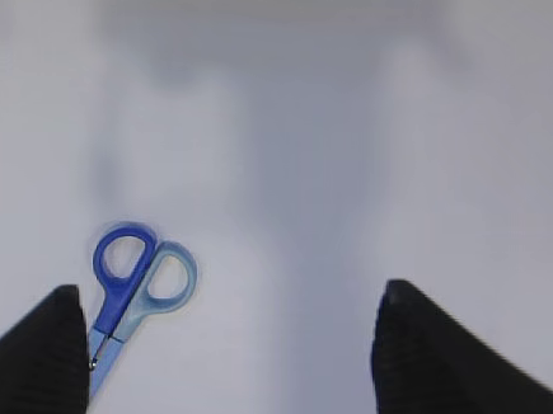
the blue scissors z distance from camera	316 mm
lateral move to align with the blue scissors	Left: 48 mm
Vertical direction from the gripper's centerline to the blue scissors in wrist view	Down
